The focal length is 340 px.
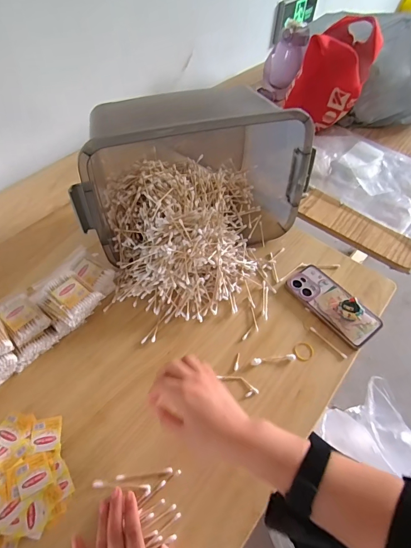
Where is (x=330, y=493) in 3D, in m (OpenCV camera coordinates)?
(0.117, 0.206, 0.320)

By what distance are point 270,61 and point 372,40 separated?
0.35m

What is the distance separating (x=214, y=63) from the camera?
3.938 ft

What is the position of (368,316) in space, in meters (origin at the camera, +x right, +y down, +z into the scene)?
(0.276, 0.071, 0.578)

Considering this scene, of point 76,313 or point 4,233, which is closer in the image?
point 76,313

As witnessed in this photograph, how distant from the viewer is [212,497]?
1.405ft

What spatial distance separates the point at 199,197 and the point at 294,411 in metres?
0.42

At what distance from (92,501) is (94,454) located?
5.3 cm

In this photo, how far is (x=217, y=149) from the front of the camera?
0.81 m

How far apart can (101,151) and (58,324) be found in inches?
13.70

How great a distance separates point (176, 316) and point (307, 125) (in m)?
0.37

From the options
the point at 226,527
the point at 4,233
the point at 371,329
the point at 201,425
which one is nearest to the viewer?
the point at 201,425

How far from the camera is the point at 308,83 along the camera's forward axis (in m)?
0.86

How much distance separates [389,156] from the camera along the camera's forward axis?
0.90m

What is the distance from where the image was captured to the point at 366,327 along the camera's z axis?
0.57m

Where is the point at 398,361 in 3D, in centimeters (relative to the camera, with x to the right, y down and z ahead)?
(64.8, 29.2, 114.5)

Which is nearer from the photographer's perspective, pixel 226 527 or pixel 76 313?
pixel 226 527

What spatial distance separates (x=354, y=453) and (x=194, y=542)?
53.6 cm

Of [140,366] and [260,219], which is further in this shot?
[260,219]

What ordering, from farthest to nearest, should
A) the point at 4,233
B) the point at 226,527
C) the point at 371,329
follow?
the point at 4,233, the point at 371,329, the point at 226,527

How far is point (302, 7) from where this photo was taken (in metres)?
1.50

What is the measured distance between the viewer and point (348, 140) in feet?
3.02

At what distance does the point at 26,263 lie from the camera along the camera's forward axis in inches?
25.64
